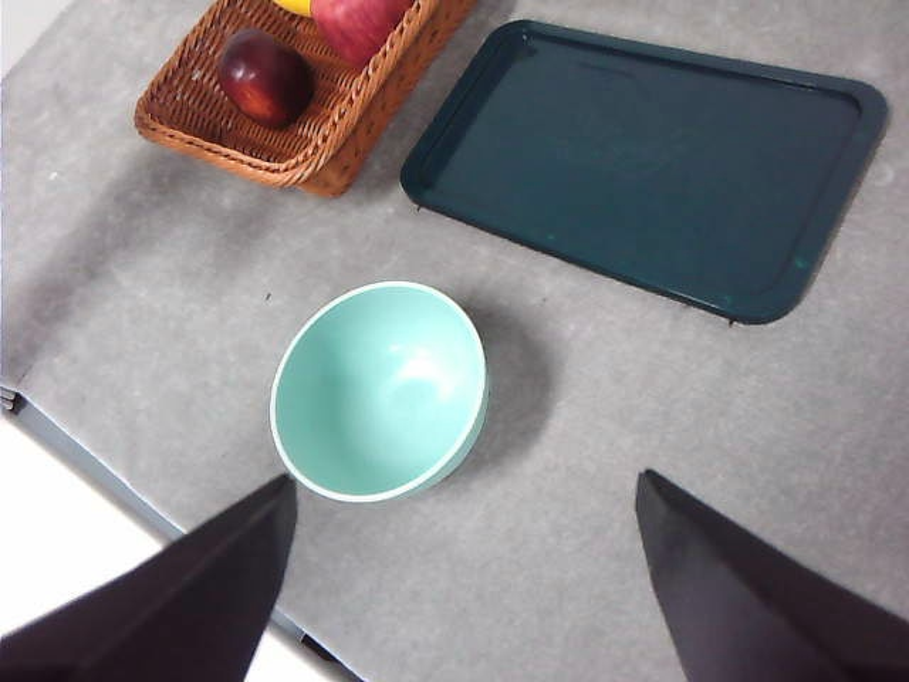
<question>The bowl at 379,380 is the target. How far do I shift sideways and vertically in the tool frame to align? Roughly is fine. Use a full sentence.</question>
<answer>The in-plane displacement from the gripper axis to the bowl at 379,380 amounts to 5 cm to the left and 8 cm down.</answer>
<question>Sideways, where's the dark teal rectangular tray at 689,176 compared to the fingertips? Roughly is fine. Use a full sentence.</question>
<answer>The lateral offset of the dark teal rectangular tray at 689,176 from the gripper fingertips is 13 cm to the right.</answer>
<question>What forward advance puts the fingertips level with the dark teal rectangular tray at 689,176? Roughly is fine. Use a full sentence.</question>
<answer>To be level with the dark teal rectangular tray at 689,176, the gripper must still advance 29 cm.</answer>
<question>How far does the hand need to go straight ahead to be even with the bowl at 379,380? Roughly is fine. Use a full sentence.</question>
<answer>The axial distance from the jaws to the bowl at 379,380 is 23 cm.</answer>
